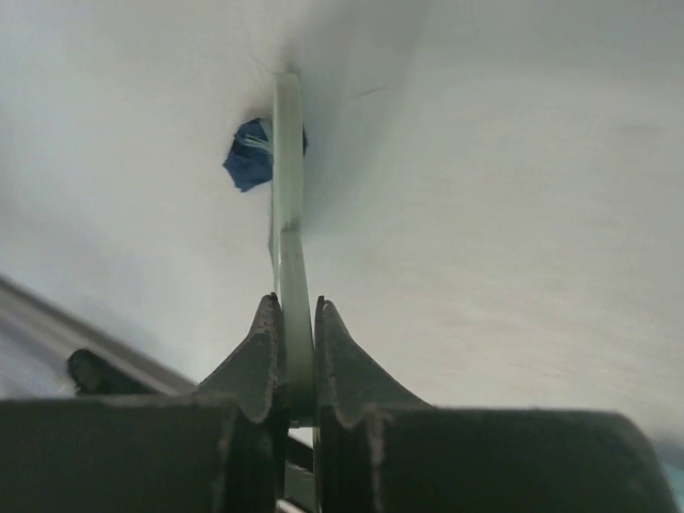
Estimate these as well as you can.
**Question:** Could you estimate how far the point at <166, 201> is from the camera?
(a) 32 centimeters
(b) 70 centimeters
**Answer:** (a)

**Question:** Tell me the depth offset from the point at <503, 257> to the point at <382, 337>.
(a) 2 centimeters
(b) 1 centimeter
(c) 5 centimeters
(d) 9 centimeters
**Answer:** (c)

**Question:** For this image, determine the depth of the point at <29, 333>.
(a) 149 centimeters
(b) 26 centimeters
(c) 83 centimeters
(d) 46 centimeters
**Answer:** (d)

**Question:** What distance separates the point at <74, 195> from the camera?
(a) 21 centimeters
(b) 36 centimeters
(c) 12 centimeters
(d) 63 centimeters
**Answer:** (b)

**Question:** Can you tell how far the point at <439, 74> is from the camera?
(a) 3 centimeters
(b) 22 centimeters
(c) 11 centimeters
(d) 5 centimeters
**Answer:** (b)

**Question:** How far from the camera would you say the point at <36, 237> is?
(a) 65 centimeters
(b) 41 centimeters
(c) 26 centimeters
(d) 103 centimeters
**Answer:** (b)

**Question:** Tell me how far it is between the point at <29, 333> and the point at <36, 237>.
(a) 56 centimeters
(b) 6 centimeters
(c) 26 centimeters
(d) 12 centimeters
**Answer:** (d)

